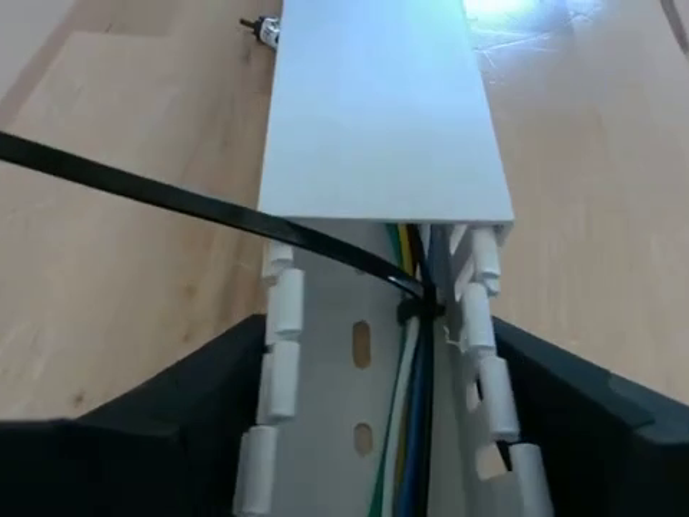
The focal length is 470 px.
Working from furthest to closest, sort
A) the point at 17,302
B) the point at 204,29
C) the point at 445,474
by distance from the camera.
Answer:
the point at 204,29 > the point at 17,302 > the point at 445,474

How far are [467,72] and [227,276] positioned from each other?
92mm

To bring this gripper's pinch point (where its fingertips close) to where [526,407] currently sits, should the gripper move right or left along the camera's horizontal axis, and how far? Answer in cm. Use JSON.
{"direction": "right", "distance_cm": 2.6}

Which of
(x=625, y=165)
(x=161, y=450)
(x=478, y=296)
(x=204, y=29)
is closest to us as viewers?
(x=161, y=450)

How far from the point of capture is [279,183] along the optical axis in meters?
0.096

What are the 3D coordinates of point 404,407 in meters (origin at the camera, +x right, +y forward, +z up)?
(0.016, 0.128, -0.041)

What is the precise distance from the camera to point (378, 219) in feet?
0.308

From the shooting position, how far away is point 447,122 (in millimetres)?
107

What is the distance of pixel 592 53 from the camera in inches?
8.92

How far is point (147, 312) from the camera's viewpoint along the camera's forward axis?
5.54 inches

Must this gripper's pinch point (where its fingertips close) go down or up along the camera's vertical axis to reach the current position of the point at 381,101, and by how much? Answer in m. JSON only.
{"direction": "up", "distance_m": 0.057}

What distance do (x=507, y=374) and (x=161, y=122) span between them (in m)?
0.162

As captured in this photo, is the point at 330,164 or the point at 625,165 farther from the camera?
the point at 625,165

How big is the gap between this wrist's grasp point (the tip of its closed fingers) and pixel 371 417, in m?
0.030

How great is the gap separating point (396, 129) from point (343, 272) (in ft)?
0.189

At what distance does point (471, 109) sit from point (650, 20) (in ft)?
0.674

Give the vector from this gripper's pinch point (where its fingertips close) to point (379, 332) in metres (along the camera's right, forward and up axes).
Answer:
(0.006, 0.032, -0.002)

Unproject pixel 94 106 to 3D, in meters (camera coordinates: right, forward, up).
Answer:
(-0.104, 0.186, 0.063)

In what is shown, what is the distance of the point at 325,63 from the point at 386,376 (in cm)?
8.6

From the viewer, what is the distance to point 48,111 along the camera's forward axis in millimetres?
183

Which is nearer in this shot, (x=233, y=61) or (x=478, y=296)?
(x=478, y=296)

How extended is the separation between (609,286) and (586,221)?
26mm

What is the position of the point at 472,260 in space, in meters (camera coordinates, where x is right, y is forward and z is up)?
(0.026, 0.095, 0.000)

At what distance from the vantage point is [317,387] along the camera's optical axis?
0.131 meters

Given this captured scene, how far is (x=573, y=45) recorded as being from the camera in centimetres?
22.9

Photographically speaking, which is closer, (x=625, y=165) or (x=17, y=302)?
(x=17, y=302)

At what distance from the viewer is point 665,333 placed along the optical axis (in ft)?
0.494
